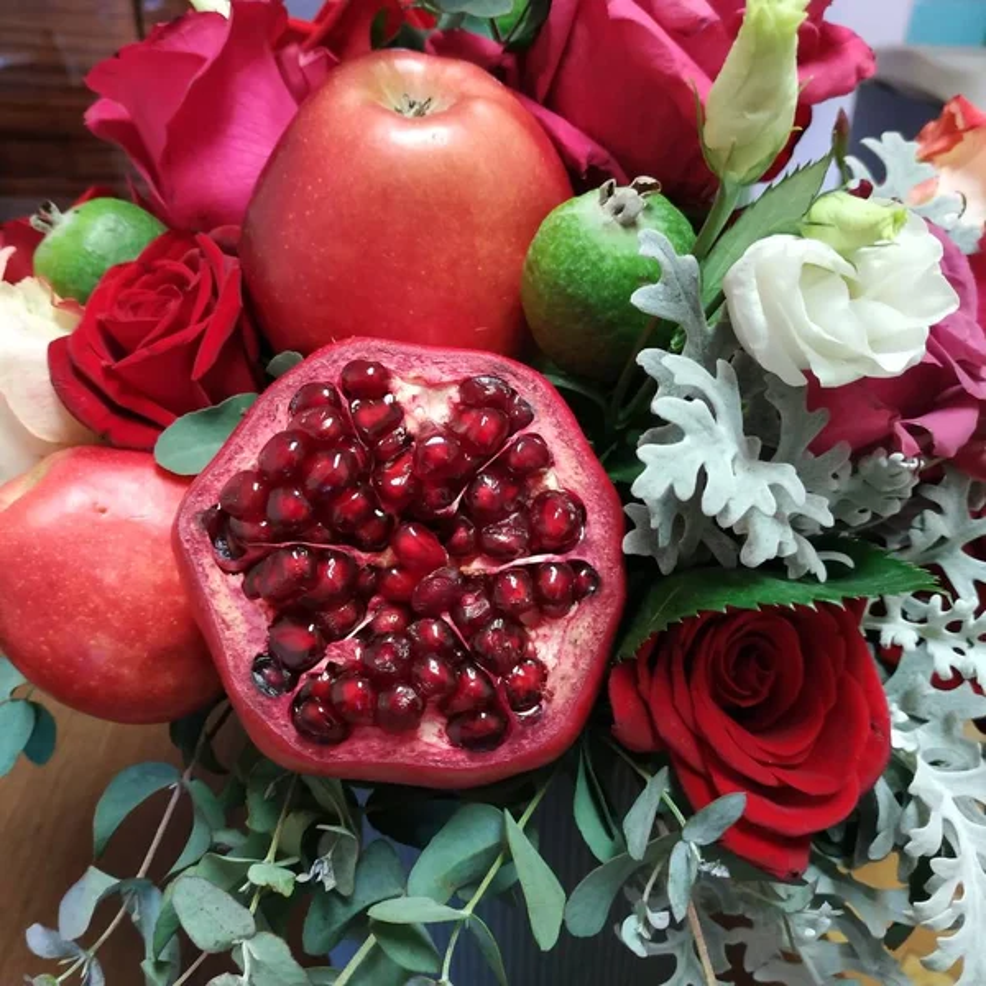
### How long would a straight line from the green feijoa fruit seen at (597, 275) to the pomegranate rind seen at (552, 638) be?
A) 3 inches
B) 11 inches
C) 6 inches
A

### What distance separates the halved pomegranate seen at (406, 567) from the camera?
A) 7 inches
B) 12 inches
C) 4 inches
B

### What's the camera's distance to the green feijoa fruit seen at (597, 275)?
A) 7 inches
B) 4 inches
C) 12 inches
C

